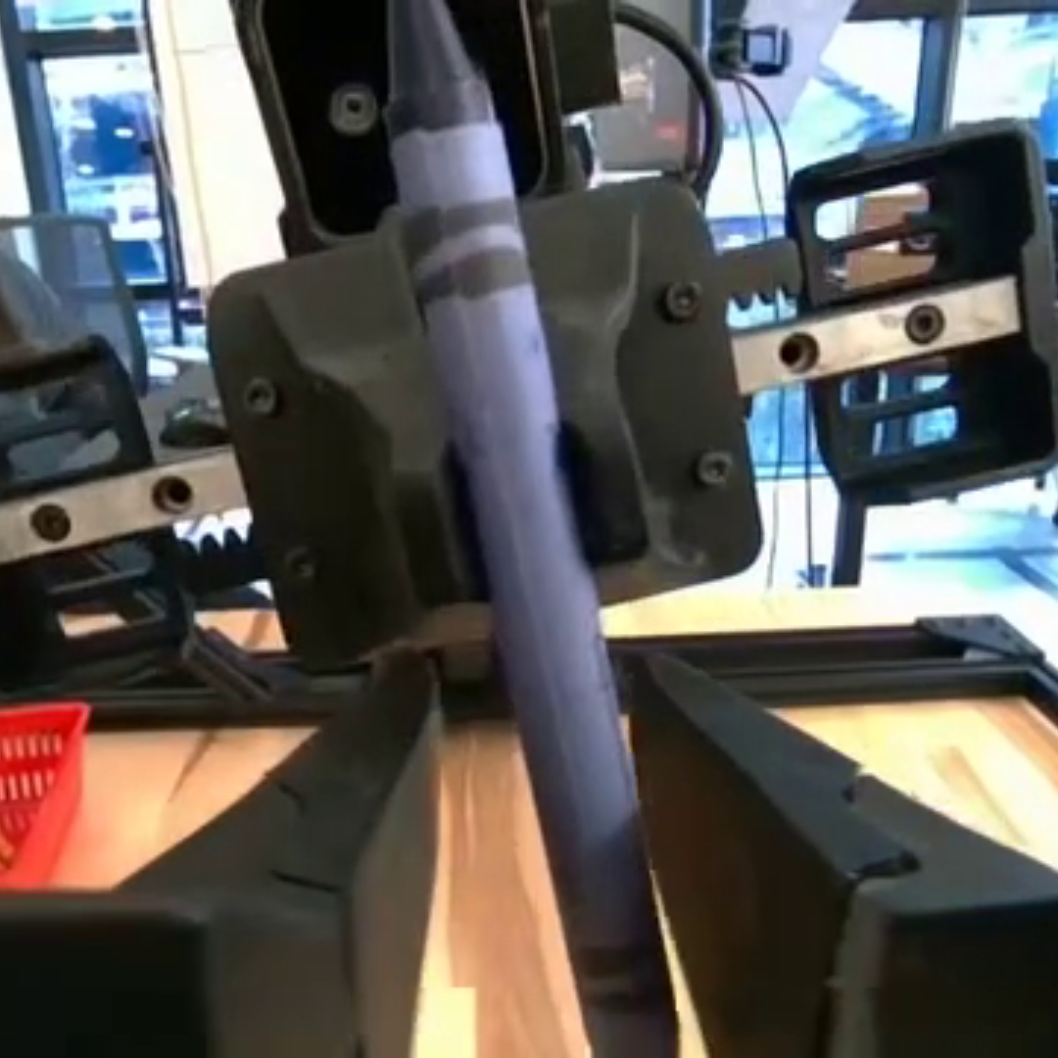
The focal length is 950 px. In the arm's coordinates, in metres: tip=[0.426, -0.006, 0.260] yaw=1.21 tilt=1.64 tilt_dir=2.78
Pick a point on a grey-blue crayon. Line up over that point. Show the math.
Grey-blue crayon: pixel (462, 236)
Going straight down, the gripper lands at: (551, 689)
Offset right in the picture ≈ -0.009 m
Offset up in the picture ≈ -0.022 m (as if seen from straight overhead; perspective puts the point's pixel above the landing spot)
Picture right, in the arm's axes = (cos(yaw), sin(yaw)) = (cos(1.21), sin(1.21)) = (0.353, 0.936)
Picture up, in the arm's axes = (-sin(yaw), cos(yaw)) = (-0.936, 0.353)
Move = offset right · picture right + offset up · picture up = -0.009 · (0.353, 0.936) + (-0.022) · (-0.936, 0.353) = (0.017, -0.016) m
Target = tip + move = (0.426, -0.006) + (0.017, -0.016) = (0.443, -0.022) m
Distance to move = √(0.017² + (-0.016)²) = 0.023 m
Lined up before the move (within 0.02 m)? 0.023 ≥ 0.02, so no
